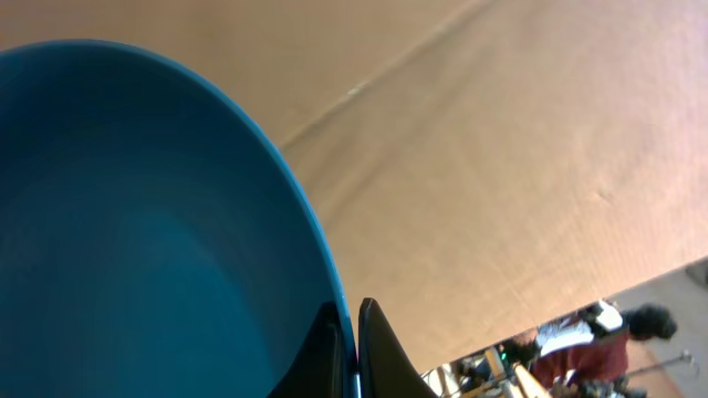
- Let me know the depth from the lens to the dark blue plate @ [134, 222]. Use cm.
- Roughly 15.4 centimeters
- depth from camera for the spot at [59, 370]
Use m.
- Roughly 0.158 meters
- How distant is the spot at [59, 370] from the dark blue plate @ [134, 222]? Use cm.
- Roughly 7.6 centimeters
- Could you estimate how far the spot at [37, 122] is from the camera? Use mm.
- Roughly 145 millimeters
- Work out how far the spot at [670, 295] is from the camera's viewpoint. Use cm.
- Roughly 182.9 centimeters
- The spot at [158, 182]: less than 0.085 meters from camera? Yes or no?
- No
